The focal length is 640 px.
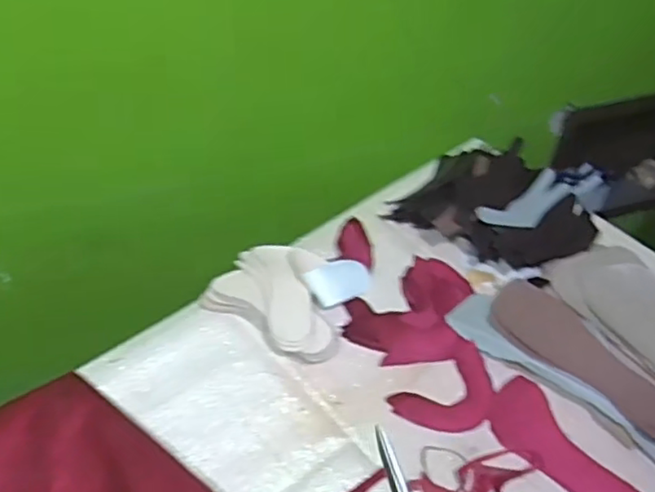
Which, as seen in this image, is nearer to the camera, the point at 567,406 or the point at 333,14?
the point at 567,406

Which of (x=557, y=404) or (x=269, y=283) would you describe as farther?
(x=269, y=283)

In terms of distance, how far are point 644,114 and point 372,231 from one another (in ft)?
4.162

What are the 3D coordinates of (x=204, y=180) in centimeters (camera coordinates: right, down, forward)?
(-34.2, -18.2, 182.4)

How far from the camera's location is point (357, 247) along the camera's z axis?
903 millimetres

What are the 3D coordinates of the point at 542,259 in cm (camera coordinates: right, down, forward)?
(28.7, 1.7, 84.5)

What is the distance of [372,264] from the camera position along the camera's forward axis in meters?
0.890

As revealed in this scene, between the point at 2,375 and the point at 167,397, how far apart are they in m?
1.064

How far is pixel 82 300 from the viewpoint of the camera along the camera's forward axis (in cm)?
172.2

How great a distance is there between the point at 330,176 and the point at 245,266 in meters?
0.986

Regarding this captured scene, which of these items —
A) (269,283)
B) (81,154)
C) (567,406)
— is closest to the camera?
(567,406)

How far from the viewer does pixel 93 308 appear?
1742 mm

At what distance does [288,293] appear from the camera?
0.824m

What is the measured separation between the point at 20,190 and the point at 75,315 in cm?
35.0

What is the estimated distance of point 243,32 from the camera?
1.701m

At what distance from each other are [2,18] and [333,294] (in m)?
1.214

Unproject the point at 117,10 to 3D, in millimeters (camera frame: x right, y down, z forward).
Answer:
(-522, -587, 1638)

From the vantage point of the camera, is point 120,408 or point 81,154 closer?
point 120,408

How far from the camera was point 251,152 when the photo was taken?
5.937 ft

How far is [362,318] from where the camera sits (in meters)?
0.834

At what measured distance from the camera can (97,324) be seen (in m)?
1.751

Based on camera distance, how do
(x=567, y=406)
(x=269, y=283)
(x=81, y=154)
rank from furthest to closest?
(x=81, y=154), (x=269, y=283), (x=567, y=406)

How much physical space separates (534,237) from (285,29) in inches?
43.03
